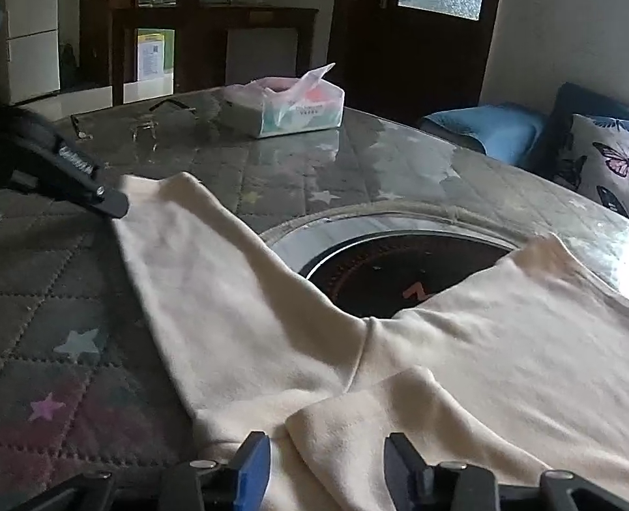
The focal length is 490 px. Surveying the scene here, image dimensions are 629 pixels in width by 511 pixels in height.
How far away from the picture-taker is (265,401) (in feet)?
0.631

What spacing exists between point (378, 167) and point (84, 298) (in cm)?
31.8

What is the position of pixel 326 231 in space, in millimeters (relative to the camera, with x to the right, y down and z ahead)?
(9, -18, 361)

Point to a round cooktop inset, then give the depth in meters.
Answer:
[392, 266], 0.328 meters

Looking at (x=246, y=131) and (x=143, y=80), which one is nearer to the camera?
(x=246, y=131)

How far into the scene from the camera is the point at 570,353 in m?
0.256

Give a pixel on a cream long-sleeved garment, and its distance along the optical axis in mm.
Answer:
[555, 371], 241 mm

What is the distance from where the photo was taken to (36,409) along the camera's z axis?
0.186m

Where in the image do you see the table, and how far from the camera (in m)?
[0,371], 0.202 m

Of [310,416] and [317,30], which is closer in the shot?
[310,416]

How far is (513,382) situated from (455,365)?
0.033 meters

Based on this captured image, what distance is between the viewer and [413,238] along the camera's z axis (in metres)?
0.364

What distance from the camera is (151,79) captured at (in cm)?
407.5

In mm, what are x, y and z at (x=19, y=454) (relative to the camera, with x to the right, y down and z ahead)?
(-125, 78, 163)

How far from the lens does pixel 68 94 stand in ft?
11.926

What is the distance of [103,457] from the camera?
0.170 metres

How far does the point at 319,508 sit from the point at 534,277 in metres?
0.245

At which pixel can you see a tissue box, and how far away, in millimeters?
[287, 110], 523 millimeters

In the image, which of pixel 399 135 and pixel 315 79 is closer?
pixel 315 79

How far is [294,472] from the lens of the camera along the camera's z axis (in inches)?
6.58

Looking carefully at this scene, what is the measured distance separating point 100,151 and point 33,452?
1.234 feet
